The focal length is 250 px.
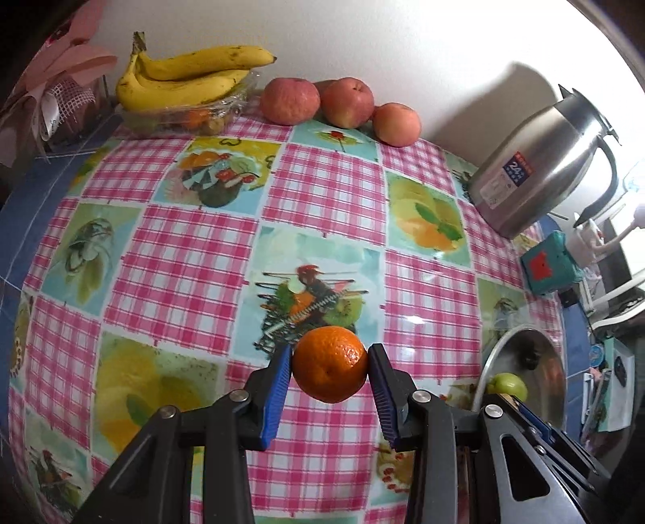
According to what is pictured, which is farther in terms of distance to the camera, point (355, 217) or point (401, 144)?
point (401, 144)

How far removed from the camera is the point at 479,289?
0.25m

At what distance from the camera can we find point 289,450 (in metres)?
0.15

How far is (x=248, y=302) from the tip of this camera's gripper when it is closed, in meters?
0.09

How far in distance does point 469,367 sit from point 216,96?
410 mm

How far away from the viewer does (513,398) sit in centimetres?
13.4

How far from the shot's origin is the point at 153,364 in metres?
0.15

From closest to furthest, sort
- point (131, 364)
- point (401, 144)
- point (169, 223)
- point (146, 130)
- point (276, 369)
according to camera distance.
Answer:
point (276, 369), point (131, 364), point (169, 223), point (146, 130), point (401, 144)

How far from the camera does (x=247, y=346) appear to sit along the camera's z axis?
0.17 meters

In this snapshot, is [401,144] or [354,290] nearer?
[354,290]

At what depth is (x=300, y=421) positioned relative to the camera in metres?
0.16

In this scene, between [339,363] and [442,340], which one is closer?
[339,363]

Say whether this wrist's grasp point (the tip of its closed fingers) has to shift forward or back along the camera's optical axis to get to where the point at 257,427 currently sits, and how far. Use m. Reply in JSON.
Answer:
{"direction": "back", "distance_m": 0.067}

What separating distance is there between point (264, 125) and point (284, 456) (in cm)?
36.4

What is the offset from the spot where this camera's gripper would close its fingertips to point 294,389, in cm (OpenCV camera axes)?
(-2.4, 4.4, 4.2)

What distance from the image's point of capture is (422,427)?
0.06 m

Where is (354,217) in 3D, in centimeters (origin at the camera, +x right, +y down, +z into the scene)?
(2.8, -6.6, 24.1)

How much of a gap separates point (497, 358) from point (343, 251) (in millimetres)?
209

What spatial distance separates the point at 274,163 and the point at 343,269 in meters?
0.14

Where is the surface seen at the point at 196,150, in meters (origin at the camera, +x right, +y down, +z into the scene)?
(-0.152, -0.156, 0.230)

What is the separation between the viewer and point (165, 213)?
0.638 feet

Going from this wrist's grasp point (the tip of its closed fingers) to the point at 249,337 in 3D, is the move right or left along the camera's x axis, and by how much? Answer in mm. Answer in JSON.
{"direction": "left", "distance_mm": 58}

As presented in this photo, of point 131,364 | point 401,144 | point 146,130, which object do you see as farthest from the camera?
point 401,144

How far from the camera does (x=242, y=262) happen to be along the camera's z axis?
19.8 centimetres

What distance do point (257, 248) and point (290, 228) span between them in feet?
0.12

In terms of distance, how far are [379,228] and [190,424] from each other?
23.0cm

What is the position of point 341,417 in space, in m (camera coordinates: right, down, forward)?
(0.011, 0.104, 0.172)
